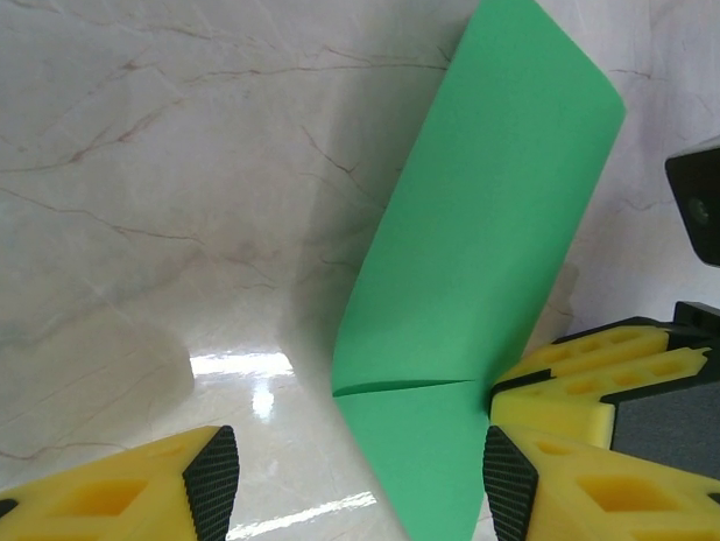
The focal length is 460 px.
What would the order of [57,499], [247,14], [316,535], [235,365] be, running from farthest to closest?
[316,535] → [235,365] → [247,14] → [57,499]

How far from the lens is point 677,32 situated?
0.169 m

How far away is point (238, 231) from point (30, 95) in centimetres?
4.2

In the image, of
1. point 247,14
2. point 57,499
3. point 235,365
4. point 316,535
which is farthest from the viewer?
point 316,535

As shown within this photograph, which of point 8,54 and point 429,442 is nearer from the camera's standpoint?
point 8,54

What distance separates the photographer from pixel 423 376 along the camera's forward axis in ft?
0.454

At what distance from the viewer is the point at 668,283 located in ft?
0.748

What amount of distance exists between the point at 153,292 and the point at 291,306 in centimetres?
3.2

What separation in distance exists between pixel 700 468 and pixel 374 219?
0.109 m

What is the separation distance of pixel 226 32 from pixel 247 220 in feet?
0.121

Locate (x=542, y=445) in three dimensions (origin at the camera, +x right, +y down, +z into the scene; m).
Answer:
(0.031, 0.030, 0.078)

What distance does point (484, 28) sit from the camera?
4.59 inches

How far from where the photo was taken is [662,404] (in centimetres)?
12.0

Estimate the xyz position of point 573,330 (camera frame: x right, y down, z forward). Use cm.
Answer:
(8.9, 2.5, 19.0)

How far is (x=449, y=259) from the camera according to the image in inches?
5.16

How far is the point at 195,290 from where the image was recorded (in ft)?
0.318

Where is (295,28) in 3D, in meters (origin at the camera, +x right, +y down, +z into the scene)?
(-0.013, -0.049, 0.093)

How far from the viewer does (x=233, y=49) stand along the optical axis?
88 mm

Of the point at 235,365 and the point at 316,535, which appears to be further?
the point at 316,535

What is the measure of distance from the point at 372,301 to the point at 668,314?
19.8 cm

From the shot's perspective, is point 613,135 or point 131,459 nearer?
point 131,459

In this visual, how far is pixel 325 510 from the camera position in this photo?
0.454 feet

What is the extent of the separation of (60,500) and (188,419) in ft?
0.139
